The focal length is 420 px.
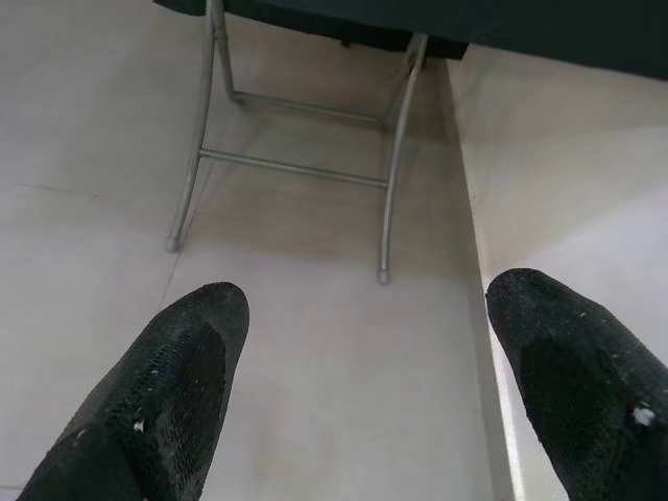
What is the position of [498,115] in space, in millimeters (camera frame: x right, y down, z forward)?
(346, -270, 883)

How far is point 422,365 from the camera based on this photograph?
33.96 inches

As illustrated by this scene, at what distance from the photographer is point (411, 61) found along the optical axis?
2.912ft

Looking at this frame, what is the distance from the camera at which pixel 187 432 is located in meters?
0.067

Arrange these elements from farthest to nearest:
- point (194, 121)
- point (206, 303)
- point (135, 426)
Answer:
1. point (194, 121)
2. point (206, 303)
3. point (135, 426)

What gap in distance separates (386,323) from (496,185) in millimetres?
367

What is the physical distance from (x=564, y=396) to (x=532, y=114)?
845 mm

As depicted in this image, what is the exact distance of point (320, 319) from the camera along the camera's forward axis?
0.869 meters

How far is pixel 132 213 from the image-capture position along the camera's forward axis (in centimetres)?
94.3

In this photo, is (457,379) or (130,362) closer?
(130,362)

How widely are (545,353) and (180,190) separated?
3.356ft

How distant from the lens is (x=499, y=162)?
34.16 inches

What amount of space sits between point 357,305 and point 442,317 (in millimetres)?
192

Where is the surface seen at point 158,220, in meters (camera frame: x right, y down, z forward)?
(-0.395, -0.052, 0.943)

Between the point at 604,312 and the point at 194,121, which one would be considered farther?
the point at 194,121

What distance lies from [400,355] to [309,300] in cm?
21.9

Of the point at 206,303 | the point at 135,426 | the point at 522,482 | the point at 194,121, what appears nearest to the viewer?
the point at 135,426

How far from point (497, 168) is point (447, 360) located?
414 millimetres

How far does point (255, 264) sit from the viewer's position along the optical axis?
0.913m

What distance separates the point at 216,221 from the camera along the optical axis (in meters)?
0.964

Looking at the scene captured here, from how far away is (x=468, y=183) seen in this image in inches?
39.15

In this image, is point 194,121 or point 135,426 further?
point 194,121

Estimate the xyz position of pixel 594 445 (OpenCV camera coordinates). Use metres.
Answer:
(0.040, 0.031, 0.065)
